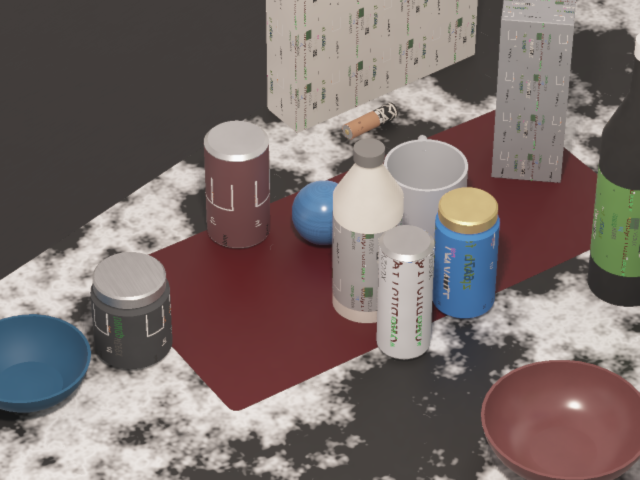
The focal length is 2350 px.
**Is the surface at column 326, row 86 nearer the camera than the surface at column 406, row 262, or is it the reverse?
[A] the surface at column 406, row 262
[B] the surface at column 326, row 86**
[A] the surface at column 406, row 262

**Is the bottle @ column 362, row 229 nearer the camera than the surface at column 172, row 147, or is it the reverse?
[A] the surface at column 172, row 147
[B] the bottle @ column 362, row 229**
[B] the bottle @ column 362, row 229

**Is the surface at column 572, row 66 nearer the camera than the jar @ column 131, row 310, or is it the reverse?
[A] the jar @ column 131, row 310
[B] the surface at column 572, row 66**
[A] the jar @ column 131, row 310

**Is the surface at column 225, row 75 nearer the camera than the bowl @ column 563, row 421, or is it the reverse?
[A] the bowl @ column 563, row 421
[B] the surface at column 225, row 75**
[A] the bowl @ column 563, row 421

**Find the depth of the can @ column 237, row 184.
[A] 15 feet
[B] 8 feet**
[B] 8 feet

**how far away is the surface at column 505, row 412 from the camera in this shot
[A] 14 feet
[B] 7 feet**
[B] 7 feet

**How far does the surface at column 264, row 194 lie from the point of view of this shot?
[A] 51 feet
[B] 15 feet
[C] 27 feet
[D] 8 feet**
[D] 8 feet

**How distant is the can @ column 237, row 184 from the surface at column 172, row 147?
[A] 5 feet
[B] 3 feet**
[A] 5 feet

